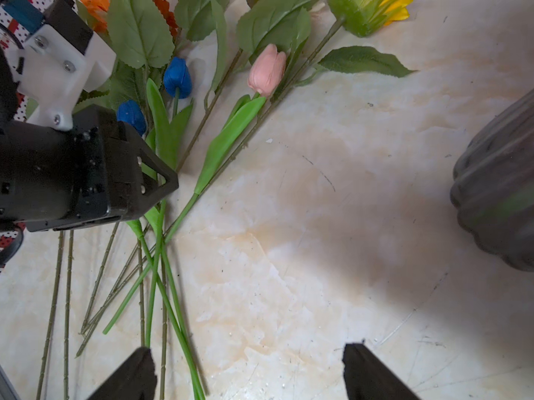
The Euclidean distance from the gripper fingertips to the blue bloom located at (177, 79) is 0.309m.
The planar move that aligns the end effector with the pink tulip is 0.019m to the right and 0.103m up.
To be level with the pink tulip, the gripper must still advance 0.229m.
